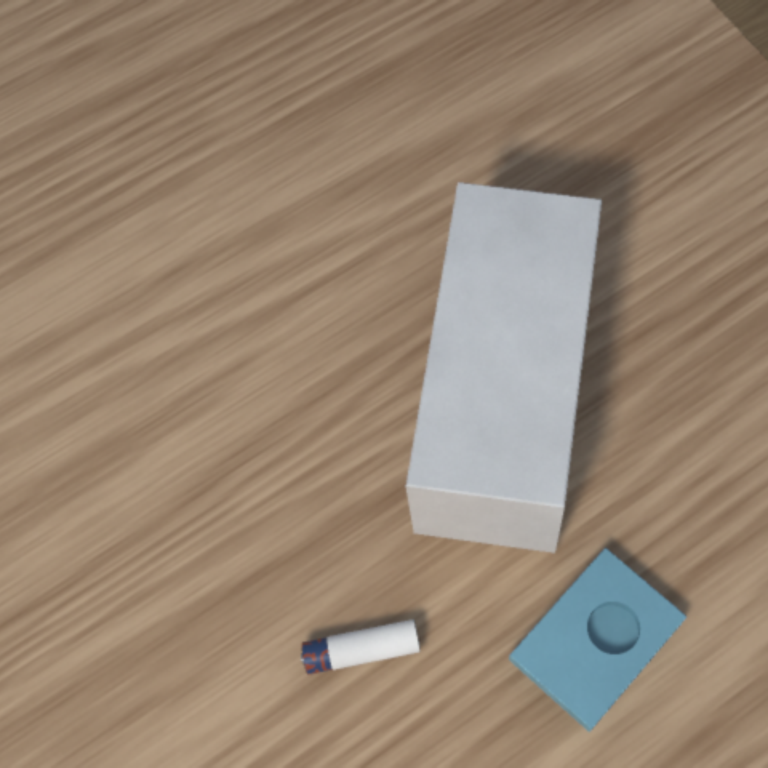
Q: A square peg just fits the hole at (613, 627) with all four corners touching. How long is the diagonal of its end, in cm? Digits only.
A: 2.3
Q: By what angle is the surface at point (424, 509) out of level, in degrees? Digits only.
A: 90
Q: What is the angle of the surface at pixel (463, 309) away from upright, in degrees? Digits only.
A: 90
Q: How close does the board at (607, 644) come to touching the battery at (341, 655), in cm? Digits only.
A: 3.9
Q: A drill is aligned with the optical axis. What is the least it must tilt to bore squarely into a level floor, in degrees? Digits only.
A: 23
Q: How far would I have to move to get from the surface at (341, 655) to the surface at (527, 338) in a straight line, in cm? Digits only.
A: 15.8
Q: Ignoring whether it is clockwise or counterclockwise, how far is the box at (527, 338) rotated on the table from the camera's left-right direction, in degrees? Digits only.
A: 80
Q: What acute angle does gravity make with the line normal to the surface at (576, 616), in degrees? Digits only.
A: 0
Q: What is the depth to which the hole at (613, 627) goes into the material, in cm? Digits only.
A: 0.8
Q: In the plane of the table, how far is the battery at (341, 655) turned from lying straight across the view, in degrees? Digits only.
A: 10
